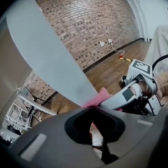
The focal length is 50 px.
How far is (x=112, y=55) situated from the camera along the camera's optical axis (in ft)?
3.45

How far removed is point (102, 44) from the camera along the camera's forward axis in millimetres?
889

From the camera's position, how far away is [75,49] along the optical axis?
0.87 m

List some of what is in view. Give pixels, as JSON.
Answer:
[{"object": "leg", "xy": [54, 62]}, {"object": "cloth", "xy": [99, 98]}]

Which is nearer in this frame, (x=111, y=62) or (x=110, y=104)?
(x=110, y=104)

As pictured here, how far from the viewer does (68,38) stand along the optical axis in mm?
722

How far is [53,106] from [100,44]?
69.28 inches

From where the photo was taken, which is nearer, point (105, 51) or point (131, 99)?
point (131, 99)

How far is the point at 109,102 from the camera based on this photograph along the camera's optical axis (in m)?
0.09

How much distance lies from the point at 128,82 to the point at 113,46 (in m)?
1.42

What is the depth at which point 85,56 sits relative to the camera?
3.259 ft

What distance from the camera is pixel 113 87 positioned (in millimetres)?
548

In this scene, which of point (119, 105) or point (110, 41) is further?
point (110, 41)

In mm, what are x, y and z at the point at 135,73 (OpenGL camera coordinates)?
(128, 26, -83)

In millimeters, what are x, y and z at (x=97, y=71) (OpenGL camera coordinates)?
(273, 259, -956)

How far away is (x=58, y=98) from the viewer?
113.0 cm

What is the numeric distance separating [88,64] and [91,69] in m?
0.12

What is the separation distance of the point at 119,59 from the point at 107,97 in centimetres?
113.1
